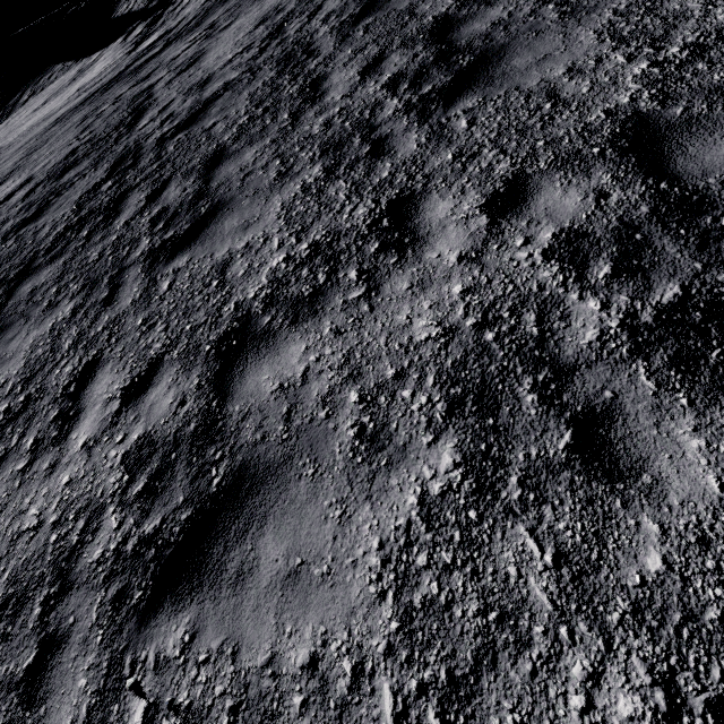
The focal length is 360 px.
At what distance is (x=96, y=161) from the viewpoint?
846cm

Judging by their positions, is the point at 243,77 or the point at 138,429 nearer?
the point at 138,429

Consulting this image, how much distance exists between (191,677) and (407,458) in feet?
6.21

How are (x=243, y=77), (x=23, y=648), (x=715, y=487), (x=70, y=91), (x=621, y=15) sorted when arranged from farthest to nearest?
(x=70, y=91) → (x=243, y=77) → (x=621, y=15) → (x=23, y=648) → (x=715, y=487)

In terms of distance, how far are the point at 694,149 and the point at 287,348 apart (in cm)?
370

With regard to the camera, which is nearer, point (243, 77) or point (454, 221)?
point (454, 221)

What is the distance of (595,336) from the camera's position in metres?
2.40

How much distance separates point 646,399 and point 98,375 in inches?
203

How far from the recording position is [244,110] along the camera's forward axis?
6703 millimetres

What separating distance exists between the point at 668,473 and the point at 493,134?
3610mm

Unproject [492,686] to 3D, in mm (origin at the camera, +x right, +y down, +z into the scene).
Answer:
(628, 1558, 1740)

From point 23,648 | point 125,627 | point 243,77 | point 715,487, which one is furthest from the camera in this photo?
point 243,77

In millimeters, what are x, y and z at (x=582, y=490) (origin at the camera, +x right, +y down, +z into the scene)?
(1217, 710, 2002)

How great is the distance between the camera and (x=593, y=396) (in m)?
2.22

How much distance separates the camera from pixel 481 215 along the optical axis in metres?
3.33

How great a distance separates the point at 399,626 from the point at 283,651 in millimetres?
732

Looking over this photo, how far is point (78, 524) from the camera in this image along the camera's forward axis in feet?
10.4

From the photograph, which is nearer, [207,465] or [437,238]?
[207,465]

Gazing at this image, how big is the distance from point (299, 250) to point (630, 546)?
3.73 m

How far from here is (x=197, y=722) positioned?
2.11 m

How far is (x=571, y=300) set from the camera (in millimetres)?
2592

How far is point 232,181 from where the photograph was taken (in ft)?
17.9

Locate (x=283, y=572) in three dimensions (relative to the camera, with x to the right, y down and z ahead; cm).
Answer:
(-51, 138, 236)
